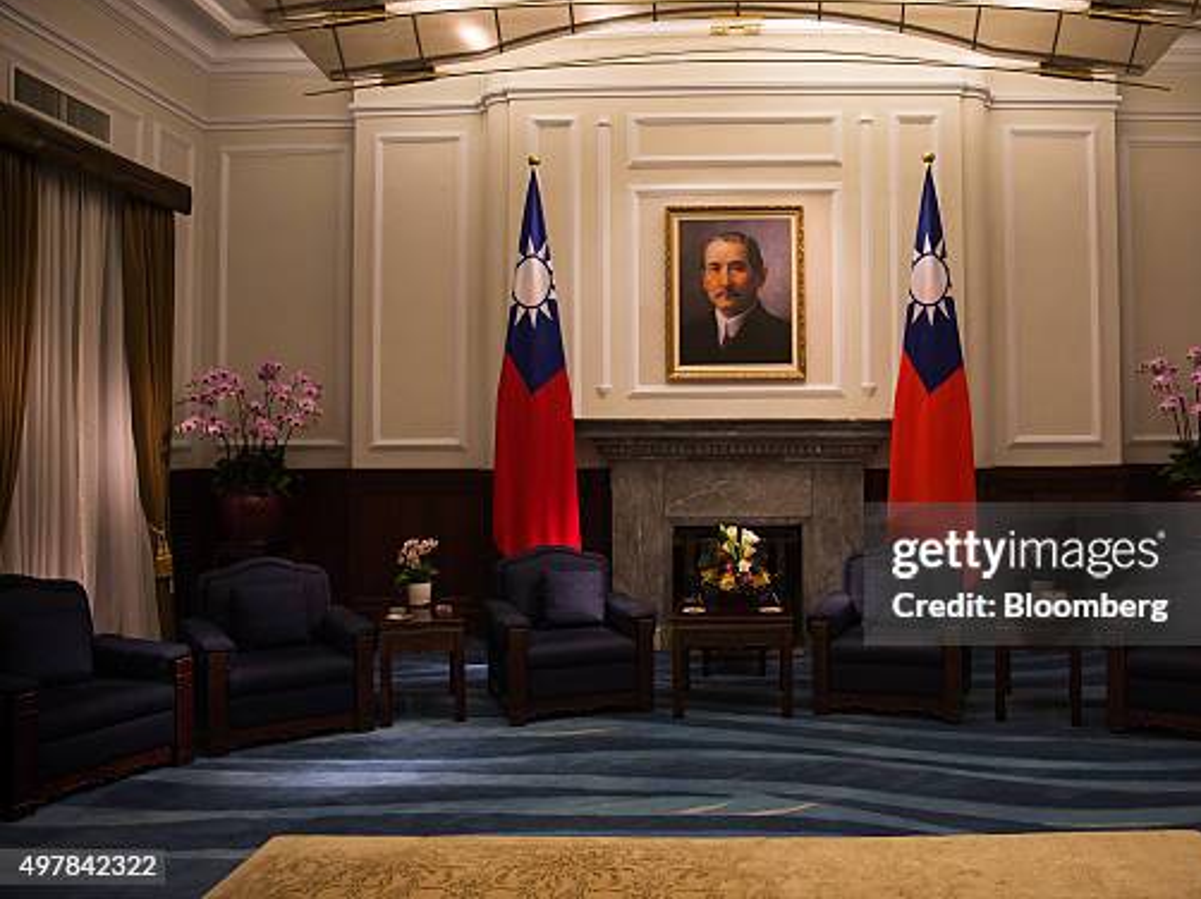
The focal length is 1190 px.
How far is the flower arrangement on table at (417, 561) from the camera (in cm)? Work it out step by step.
Edges: (416, 536), (416, 584)
Real span ≈ 26.0 cm
Span in the image = 584 − 536 = 48 px
Depth = focal length × real span ÷ span in the image = 1190 × 26.0 ÷ 48 = 644.6 cm
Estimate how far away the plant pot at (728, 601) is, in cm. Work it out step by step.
Edges: (704, 602), (759, 604)
Real span ≈ 29.2 cm
Span in the image = √((759 − 704)² + (604 − 602)²) = 55 px
Depth = focal length × real span ÷ span in the image = 1190 × 29.2 ÷ 55 = 631.8 cm
